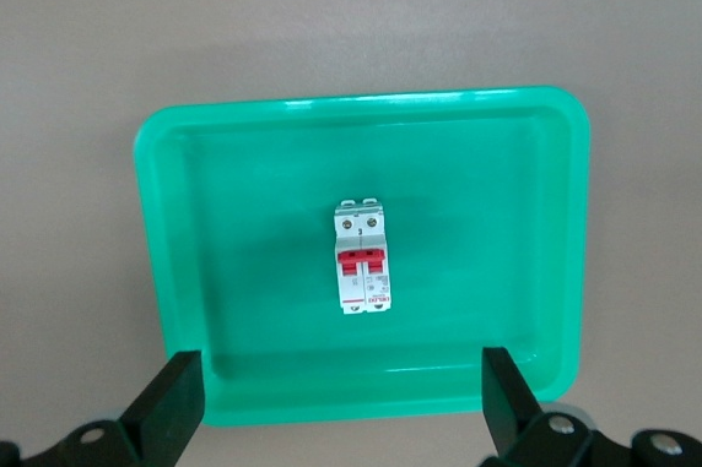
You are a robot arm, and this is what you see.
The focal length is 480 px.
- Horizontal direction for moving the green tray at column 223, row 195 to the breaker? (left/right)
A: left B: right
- B
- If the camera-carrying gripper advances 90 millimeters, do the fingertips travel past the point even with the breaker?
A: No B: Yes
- A
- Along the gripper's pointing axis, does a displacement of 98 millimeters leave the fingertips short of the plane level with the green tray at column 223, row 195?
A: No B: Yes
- B
